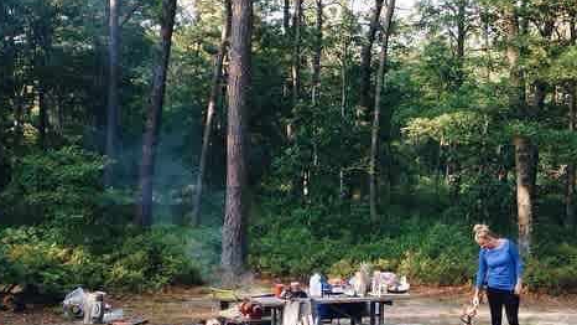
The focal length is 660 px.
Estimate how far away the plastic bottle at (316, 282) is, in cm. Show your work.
Edge pixels: (316, 271), (316, 297)
Actual size ~ 32.3 cm
Size in the image = 297 - 271 = 26 px
Depth = focal length * actual size / size in the image = 660 * 32.3 / 26 = 819.9 cm
